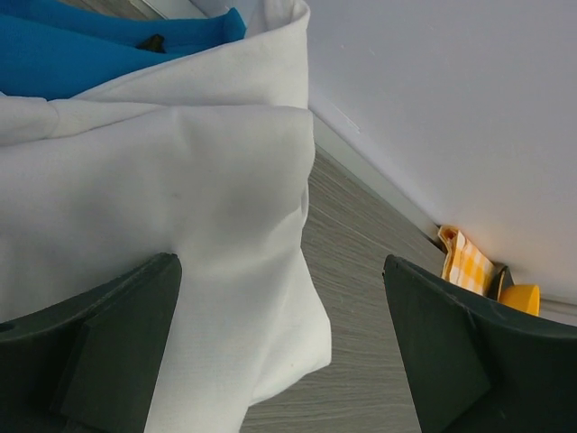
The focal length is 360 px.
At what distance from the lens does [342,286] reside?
0.322 metres

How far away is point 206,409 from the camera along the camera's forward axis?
0.476 feet

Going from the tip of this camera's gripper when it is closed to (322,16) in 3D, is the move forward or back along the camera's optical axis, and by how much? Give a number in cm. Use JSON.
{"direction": "forward", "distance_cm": 4.6}

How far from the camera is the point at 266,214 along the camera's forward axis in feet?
0.497

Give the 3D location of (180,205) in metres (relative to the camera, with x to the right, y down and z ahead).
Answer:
(-0.041, -0.005, 0.134)

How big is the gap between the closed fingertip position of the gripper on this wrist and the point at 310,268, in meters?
0.143

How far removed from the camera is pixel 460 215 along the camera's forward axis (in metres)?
0.436

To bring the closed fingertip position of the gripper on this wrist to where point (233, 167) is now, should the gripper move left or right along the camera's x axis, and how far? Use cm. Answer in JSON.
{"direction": "left", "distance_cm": 1.8}

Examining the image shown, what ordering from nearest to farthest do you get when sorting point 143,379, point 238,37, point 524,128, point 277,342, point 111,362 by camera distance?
point 111,362 → point 143,379 → point 277,342 → point 238,37 → point 524,128

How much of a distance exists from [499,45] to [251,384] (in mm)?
206

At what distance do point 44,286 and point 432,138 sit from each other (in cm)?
27.4

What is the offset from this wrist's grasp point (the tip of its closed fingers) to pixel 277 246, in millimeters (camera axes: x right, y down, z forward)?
(-2, -5, 12)

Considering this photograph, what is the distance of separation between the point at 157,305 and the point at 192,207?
39 millimetres

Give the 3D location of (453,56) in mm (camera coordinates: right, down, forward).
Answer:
(91, -90, 195)

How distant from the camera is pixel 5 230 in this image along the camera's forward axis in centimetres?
10.7

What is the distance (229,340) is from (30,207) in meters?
0.089

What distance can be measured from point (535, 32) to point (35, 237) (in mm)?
225

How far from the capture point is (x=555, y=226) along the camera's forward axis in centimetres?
38.5

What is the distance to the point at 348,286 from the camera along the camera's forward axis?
329 millimetres

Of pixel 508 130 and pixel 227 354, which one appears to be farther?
pixel 508 130

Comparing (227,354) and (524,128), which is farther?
(524,128)

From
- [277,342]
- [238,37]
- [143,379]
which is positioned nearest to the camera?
[143,379]

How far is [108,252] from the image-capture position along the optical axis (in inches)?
4.91

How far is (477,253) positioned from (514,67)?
0.407 m

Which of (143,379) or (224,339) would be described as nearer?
(143,379)

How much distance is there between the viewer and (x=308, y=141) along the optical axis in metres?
0.146

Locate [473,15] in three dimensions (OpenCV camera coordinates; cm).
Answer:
(8.8, -9.7, 16.7)
